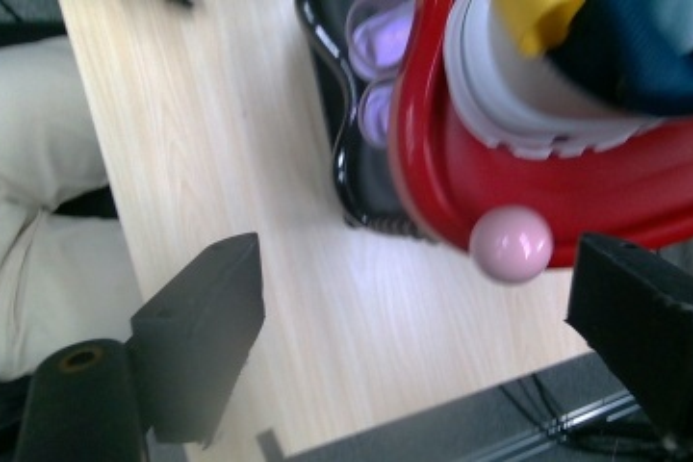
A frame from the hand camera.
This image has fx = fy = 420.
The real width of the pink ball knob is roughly 30 millimetres.
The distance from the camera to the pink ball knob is 156 millimetres.
